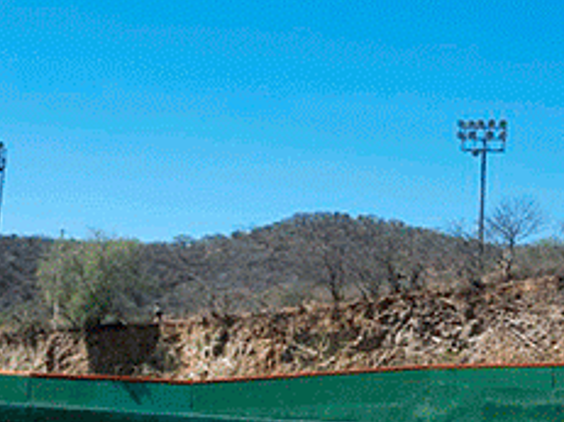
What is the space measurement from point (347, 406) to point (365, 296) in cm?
1460

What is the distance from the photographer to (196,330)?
7486cm

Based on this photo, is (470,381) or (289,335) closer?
(470,381)

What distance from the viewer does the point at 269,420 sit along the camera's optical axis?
58405 mm

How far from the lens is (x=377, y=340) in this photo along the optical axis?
2696 inches

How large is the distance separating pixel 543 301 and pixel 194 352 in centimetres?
2194

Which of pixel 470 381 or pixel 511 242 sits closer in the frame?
pixel 470 381

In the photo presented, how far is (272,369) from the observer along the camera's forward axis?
7066 centimetres

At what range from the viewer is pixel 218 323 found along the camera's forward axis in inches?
2936

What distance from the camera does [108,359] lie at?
77.0 metres

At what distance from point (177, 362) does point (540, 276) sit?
75.6 feet

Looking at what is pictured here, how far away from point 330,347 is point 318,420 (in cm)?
1060

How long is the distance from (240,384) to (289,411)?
2.91 metres

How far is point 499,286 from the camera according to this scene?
6592cm

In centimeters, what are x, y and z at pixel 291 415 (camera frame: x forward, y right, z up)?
(6006, 47, -1007)

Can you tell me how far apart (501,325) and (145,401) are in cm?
1906

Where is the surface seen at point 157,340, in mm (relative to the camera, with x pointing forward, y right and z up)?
(76239, -7777, -8089)

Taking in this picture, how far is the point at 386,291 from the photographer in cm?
7725

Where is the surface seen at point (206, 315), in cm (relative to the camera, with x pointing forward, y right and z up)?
(7612, -472, -655)

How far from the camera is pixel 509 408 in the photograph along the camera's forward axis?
178 ft
